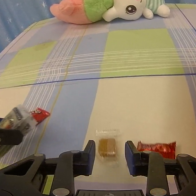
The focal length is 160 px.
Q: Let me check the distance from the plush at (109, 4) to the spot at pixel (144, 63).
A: Around 9.2 inches, point to point.
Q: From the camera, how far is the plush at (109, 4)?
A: Roughly 15.9 inches.
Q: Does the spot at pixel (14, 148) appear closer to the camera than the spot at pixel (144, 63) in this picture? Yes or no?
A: Yes.
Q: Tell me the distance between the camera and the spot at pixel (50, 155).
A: The depth is 8.3 inches.
